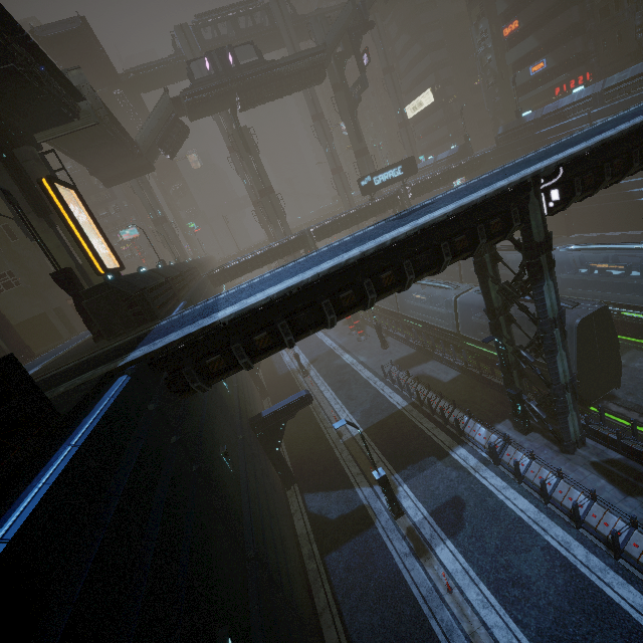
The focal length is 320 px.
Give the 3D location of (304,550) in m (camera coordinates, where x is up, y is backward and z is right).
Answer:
(-10.53, -14.80, -0.76)

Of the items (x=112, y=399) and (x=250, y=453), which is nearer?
(x=112, y=399)

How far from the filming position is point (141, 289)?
12.3 meters

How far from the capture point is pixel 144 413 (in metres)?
6.55

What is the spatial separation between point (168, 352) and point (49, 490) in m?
4.62

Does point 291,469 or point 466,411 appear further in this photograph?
point 291,469

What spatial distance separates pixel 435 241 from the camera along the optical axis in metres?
10.0

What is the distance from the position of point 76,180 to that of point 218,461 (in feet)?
246

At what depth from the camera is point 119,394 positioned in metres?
5.89

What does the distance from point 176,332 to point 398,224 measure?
708 cm

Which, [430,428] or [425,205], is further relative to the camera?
[430,428]

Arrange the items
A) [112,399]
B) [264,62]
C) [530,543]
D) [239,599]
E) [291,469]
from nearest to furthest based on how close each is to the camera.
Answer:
[112,399] → [239,599] → [530,543] → [291,469] → [264,62]

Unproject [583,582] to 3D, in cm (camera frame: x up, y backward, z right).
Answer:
(-823, -1015, 826)

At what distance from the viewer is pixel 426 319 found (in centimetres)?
2747

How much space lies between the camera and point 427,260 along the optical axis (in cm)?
962

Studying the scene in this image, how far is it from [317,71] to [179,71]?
86.8ft

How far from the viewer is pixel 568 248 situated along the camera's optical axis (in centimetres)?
2105

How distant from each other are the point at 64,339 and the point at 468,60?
7726 cm

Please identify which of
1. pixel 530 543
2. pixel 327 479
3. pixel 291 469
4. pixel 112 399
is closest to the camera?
pixel 112 399

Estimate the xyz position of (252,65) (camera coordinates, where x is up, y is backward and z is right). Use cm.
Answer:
(2923, -3675, -787)

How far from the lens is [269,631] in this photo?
7.22 meters

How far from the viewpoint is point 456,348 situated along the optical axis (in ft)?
79.5

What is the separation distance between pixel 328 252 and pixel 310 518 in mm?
13486
